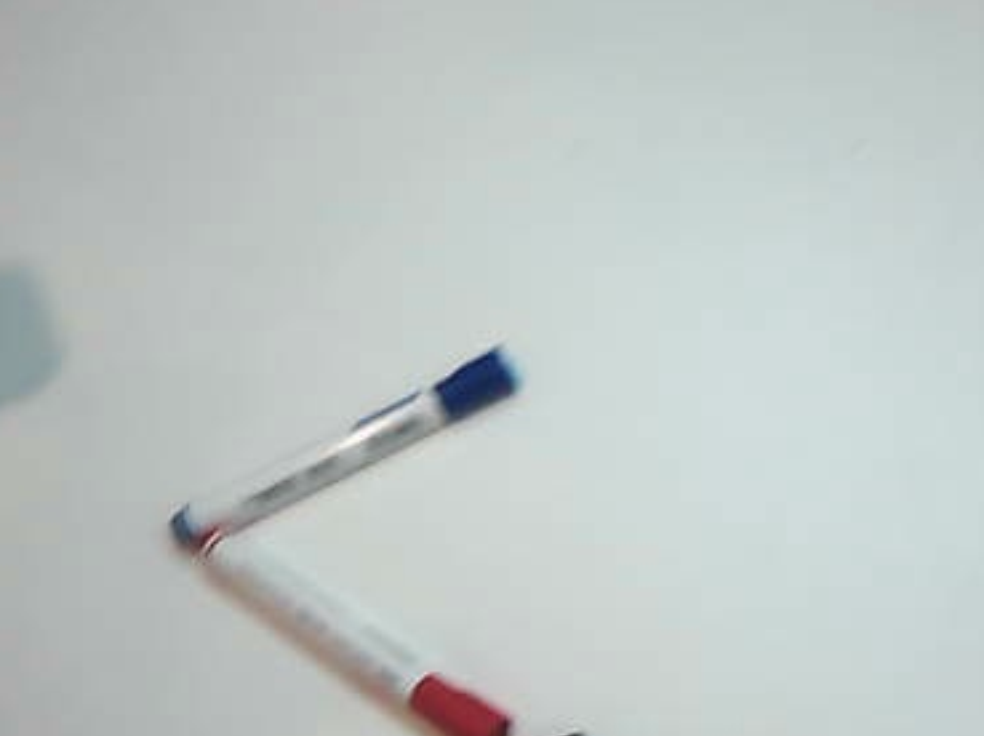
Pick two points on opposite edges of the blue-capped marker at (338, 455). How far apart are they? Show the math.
Real size ≈ 14.4 cm
Edges: (176, 538), (511, 367)
Apparent size = √((511 - 176)² + (538 - 367)²) = 376 px
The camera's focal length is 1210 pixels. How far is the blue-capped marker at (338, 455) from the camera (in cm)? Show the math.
Depth = focal length · real size / apparent size = 1210 · 14.4 / 376 = 46.3 cm
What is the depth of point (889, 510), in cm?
39.5
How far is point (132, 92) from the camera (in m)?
0.660
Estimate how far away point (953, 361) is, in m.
0.419
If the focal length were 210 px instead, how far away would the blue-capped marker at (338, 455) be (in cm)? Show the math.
Depth = focal length · real size / apparent size = 210 · 14.4 / 376 = 8.0 cm
